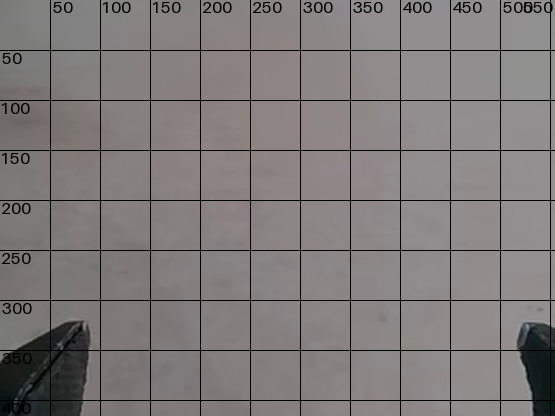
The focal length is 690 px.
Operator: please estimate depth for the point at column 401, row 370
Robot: The depth is 18.6 cm.
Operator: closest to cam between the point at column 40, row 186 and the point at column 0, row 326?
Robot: The point at column 0, row 326 is closer to the camera.
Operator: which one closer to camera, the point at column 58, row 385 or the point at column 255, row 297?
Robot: The nearer one is the point at column 58, row 385.
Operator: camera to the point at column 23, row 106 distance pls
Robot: Around 26.6 cm.
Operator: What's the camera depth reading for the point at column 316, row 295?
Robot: 20.5 cm or so.
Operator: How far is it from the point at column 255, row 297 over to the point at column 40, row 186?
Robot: Looks like 8.8 cm.
